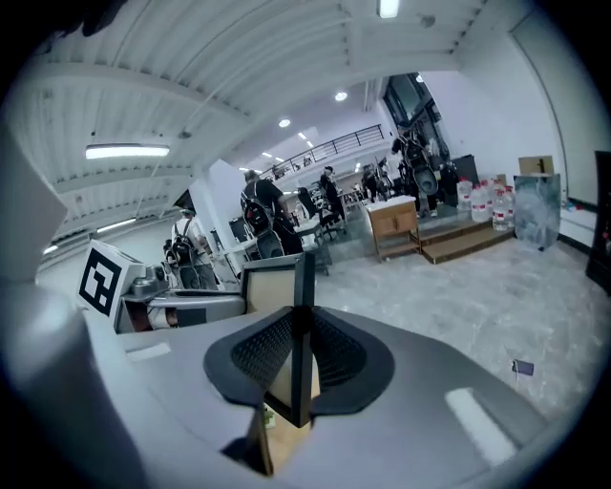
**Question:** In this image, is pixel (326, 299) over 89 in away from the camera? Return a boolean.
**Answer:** False

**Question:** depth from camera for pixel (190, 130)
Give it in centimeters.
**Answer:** About 165.8 cm from the camera.

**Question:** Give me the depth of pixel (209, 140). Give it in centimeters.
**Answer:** Estimated at 218.5 cm.

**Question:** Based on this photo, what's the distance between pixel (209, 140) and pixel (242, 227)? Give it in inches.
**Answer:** About 76.1 in, straight-line.

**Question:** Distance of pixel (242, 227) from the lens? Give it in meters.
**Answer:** Estimated at 3.040 m.

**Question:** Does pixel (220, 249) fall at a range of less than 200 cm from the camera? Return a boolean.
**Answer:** False

